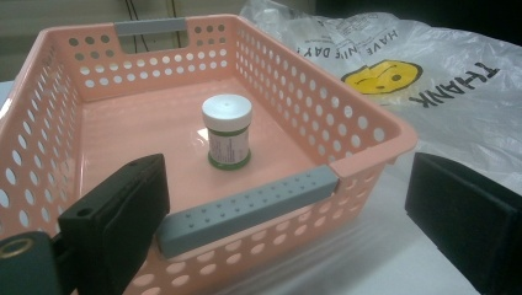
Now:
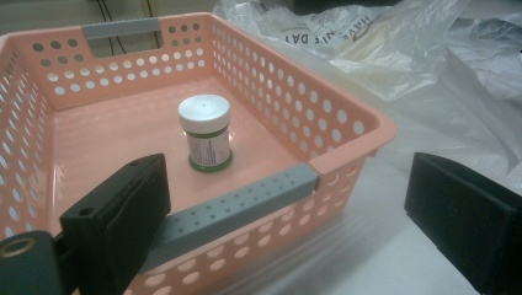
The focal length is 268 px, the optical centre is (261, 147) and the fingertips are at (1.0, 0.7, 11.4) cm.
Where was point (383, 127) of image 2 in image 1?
[404, 135]
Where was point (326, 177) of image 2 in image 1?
[346, 181]
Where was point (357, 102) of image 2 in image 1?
[379, 109]
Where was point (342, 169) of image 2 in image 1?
[360, 174]
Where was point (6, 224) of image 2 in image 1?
[42, 205]
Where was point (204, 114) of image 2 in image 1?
[227, 113]
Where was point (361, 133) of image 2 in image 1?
[381, 140]
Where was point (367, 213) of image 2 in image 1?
[383, 219]
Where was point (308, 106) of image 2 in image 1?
[328, 111]
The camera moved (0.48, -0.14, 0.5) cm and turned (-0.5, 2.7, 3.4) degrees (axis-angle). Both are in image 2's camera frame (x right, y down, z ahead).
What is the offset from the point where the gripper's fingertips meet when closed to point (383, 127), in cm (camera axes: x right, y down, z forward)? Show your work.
In image 1: (404, 135)
Lens distortion: small
Corrected for the turn = (404, 135) rotated by (0.5, -2.7, -3.4) degrees = (387, 125)
Shift in x = 387 − 383 = 4 px, too small to triangulate
Depth ≈ 14.9 cm
Right of the camera = (x − centre x) × depth ÷ focal length = (383 − 261) × 14.9 ÷ 268 = 6.8 cm
Down from the camera = (y − centre y) × depth ÷ focal length = (127 − 147) × 14.9 ÷ 268 = -1.1 cm
From the fingertips = (right, down, depth) − fingertips = (6.8, -1.1, 14.9) − (1.0, 0.7, 11.4) = (5.8, -1.8, 3.5) cm
Between the fingers? no
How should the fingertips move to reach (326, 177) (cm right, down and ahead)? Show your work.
In image 1: (346, 181)
Lens distortion: small
Corrected for the turn = (346, 181) rotated by (0.5, -2.7, -3.4) degrees = (334, 174)
Shift in x = 334 − 326 = 8 px, too small to triangulate
Depth ≈ 12.4 cm
Right of the camera = (x − centre x) × depth ÷ focal length = (326 − 261) × 12.4 ÷ 268 = 3.0 cm
Down from the camera = (y − centre y) × depth ÷ focal length = (177 − 147) × 12.4 ÷ 268 = 1.4 cm
From the fingertips = (right, down, depth) − fingertips = (3.0, 1.4, 12.4) − (1.0, 0.7, 11.4) = (2.0, 0.7, 1.0) cm
Between the fingers? maybe
